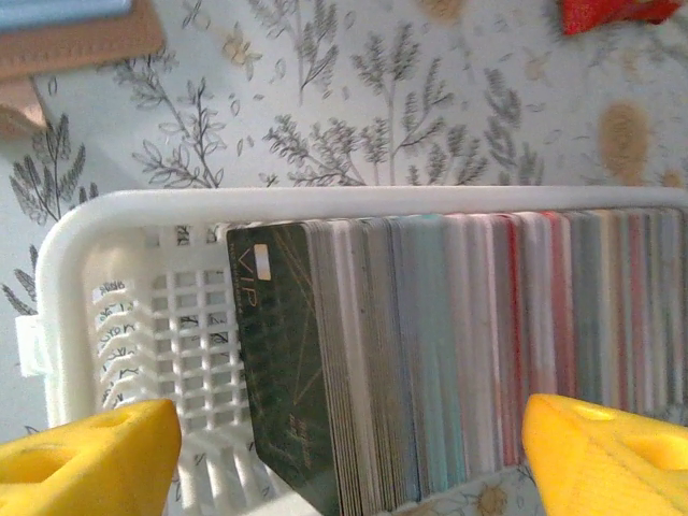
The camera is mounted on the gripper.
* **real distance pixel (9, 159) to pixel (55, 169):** 0.5 inches
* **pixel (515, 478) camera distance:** 8.6 inches
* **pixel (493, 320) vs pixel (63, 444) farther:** Pixel (493, 320)
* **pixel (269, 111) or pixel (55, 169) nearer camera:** Pixel (55, 169)
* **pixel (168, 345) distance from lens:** 5.7 inches
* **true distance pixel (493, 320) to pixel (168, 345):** 4.3 inches
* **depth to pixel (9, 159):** 4.9 inches
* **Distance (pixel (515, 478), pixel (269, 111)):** 8.5 inches
